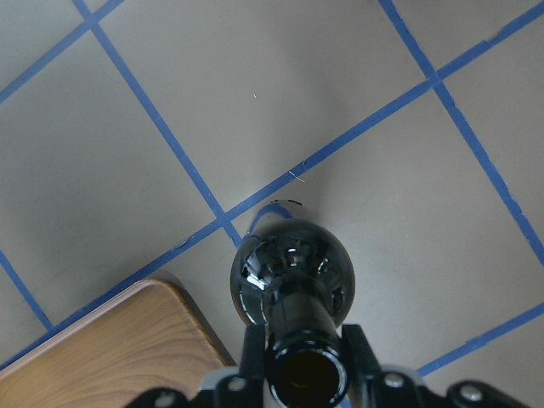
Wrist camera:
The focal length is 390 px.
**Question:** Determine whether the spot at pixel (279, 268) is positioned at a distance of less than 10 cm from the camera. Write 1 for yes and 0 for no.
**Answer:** 0

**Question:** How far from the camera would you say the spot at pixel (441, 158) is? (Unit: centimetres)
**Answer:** Approx. 36.7 cm

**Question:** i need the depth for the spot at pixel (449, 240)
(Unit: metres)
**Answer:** Approx. 0.376 m

